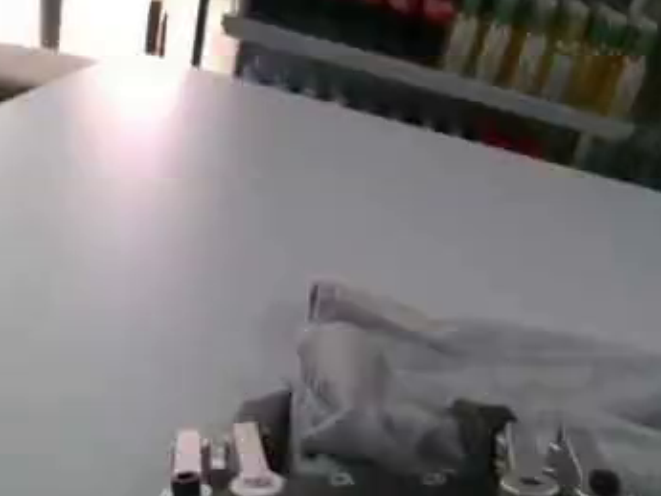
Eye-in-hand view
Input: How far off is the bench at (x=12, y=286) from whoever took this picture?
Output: 26.2 centimeters
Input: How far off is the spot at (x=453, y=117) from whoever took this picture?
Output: 154.5 centimeters
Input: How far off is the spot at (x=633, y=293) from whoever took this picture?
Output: 40.1 centimeters
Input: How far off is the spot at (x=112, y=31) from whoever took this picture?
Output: 197.5 centimeters
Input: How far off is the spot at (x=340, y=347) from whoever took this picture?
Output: 23.8 centimeters
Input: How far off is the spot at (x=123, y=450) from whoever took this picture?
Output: 20.1 centimeters
